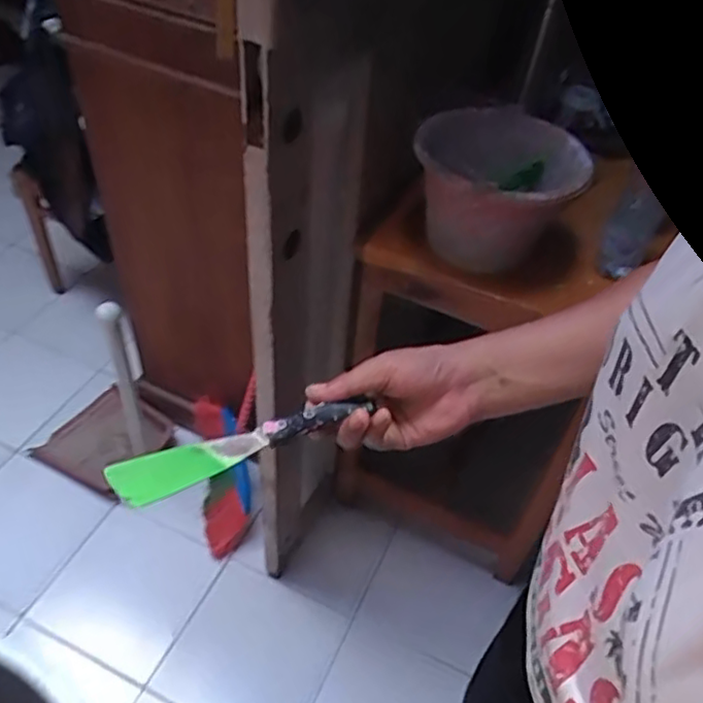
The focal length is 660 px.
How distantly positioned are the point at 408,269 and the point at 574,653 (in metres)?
0.669

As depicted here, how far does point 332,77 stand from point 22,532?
122.5cm

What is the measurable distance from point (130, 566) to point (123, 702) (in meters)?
0.278

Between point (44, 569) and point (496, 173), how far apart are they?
1.214 m

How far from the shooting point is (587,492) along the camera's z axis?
0.384m

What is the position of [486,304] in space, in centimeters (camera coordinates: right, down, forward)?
(20.3, -7.1, 99.9)

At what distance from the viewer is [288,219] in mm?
796

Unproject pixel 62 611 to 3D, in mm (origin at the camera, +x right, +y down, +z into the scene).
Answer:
(-596, 536, 1366)

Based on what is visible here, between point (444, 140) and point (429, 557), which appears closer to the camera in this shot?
point (444, 140)

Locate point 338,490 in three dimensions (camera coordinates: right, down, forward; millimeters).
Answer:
(-29, 308, 1473)

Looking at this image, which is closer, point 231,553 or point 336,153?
point 336,153

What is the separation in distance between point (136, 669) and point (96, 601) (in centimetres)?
18.2

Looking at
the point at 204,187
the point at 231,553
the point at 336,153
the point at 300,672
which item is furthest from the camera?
the point at 231,553

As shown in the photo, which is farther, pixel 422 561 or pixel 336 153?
pixel 422 561

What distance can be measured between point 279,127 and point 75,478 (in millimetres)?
1220

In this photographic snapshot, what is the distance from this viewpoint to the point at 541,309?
0.969m

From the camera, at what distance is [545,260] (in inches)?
41.10

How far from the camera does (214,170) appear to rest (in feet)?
3.684

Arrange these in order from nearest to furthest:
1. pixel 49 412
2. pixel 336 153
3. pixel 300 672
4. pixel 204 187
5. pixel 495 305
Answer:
pixel 336 153 < pixel 495 305 < pixel 204 187 < pixel 300 672 < pixel 49 412

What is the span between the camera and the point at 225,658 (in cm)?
132.0

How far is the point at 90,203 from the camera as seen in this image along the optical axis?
1.571 meters

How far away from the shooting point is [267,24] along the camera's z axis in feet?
2.010

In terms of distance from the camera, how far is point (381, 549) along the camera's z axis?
146.0 centimetres
